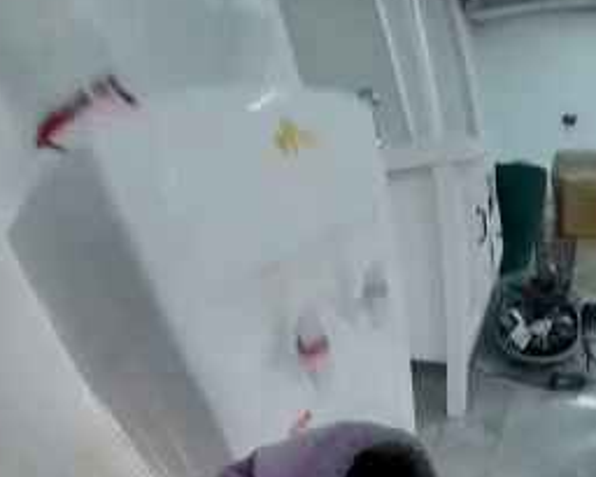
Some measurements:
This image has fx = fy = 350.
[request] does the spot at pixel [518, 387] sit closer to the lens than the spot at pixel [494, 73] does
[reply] Yes
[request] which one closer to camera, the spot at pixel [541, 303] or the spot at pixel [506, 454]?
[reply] spot at pixel [506, 454]
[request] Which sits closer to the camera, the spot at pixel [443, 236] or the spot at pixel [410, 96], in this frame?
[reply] spot at pixel [443, 236]
